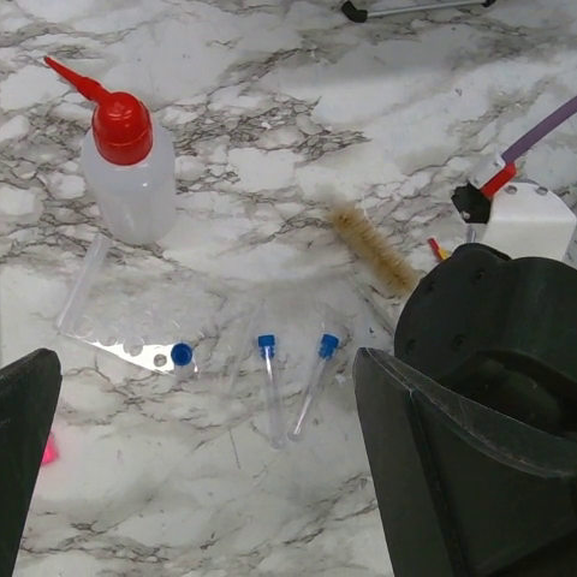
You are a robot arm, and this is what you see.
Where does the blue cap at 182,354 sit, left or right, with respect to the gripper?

left

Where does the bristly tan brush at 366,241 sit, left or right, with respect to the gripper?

right

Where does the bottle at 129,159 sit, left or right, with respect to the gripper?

left

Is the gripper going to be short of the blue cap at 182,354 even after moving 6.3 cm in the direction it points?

yep

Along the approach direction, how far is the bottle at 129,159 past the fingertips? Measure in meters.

approximately 0.172 m

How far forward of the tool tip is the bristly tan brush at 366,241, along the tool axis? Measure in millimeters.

approximately 214 mm

